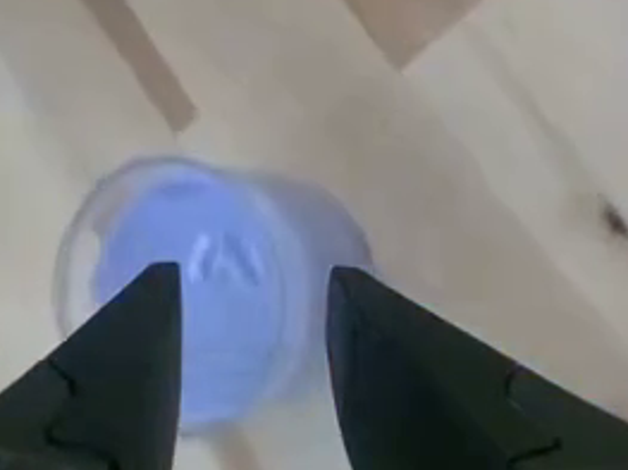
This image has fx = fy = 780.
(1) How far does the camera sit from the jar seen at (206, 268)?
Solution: Roughly 13.9 cm.
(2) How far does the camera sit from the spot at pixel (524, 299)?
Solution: Roughly 15.6 cm.
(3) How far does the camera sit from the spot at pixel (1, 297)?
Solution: Roughly 21.6 cm.
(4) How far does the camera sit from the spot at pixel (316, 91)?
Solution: Roughly 17.4 cm.
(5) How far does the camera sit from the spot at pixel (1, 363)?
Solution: Roughly 21.5 cm.
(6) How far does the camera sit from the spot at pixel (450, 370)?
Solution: Roughly 7.7 cm.
